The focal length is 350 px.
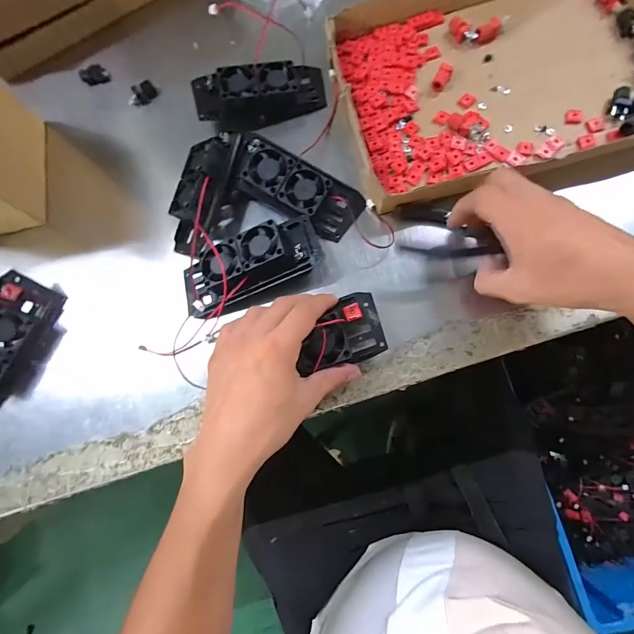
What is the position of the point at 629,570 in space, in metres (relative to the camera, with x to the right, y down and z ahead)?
(0.667, 0.541, 0.739)

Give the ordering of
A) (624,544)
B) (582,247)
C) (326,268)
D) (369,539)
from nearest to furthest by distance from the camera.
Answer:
(582,247), (326,268), (369,539), (624,544)

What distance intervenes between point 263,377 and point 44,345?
27.1 centimetres

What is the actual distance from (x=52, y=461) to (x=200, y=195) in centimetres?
28.7

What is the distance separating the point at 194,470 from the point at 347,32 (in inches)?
17.93

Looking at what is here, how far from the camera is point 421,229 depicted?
335mm

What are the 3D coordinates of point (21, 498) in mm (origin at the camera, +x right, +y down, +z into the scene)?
(-273, 167, 319)

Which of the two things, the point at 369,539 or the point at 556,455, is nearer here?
the point at 369,539

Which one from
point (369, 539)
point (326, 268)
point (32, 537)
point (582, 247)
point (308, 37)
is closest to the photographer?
point (582, 247)

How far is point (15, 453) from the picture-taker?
330 mm

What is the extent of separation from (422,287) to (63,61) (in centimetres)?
53.1

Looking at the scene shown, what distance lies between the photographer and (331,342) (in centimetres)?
28.1

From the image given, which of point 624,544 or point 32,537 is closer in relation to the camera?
point 624,544

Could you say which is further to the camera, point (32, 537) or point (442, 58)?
point (32, 537)

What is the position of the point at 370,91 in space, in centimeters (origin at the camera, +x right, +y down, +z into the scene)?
(5.6, -23.8, 36.5)

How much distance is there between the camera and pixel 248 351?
0.792 feet

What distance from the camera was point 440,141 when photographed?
0.344m

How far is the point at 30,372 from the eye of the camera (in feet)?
1.135

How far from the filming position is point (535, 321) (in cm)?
30.3

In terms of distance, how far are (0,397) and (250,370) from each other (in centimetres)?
28.7

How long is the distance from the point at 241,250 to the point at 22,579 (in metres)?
1.431

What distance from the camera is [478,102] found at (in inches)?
13.91

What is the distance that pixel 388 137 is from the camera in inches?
13.94
